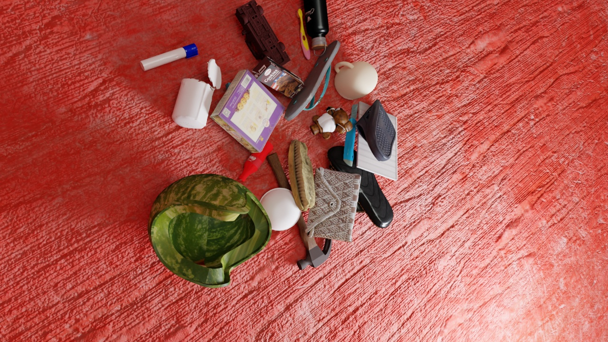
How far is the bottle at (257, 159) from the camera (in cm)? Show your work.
Endpoints: (269, 141), (239, 181)
True size ≈ 12.5 cm
Apparent size = √((269 − 239)² + (181 − 141)²) = 50 px
Focal length ≈ 440 px
Distance = focal length × true size ÷ apparent size = 440 × 12.5 ÷ 50 = 110.0 cm
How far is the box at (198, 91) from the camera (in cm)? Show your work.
Endpoints: (210, 59), (184, 127)
True size ≈ 17.0 cm
Apparent size = √((210 − 184)² + (127 − 59)²) = 73 px
Distance = focal length × true size ÷ apparent size = 440 × 17.0 ÷ 73 = 102.5 cm
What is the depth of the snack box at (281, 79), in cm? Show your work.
Endpoints: (257, 64), (298, 92)
True size ≈ 12.4 cm
Apparent size = √((298 − 257)² + (92 − 64)²) = 50 px
Distance = focal length × true size ÷ apparent size = 440 × 12.4 ÷ 50 = 109.1 cm
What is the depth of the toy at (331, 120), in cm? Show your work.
Endpoints: (310, 129), (349, 116)
True size ≈ 11.1 cm
Apparent size = √((349 − 310)² + (129 − 116)²) = 41 px
Distance = focal length × true size ÷ apparent size = 440 × 11.1 ÷ 41 = 119.1 cm
